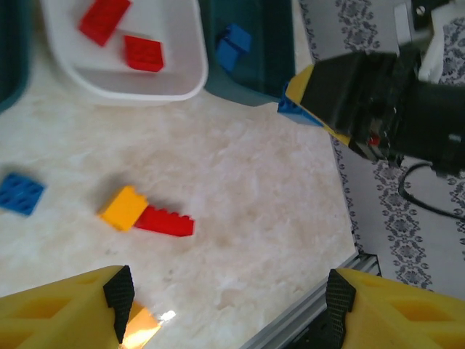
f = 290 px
Hey, in this wrist-cam shot, is the red lego @ (144, 54) down or up from the orange lego @ (123, 210)?
Up
Is the width of the orange lego @ (123, 210) smaller than 2 cm?
No
Would moving the orange lego @ (123, 210) left or right bring it to the horizontal centre of the image?
Right
Assuming the camera doesn't move, which way should the red lego @ (144, 54) be pushed sideways so it sits in the horizontal centre of the image?
Right
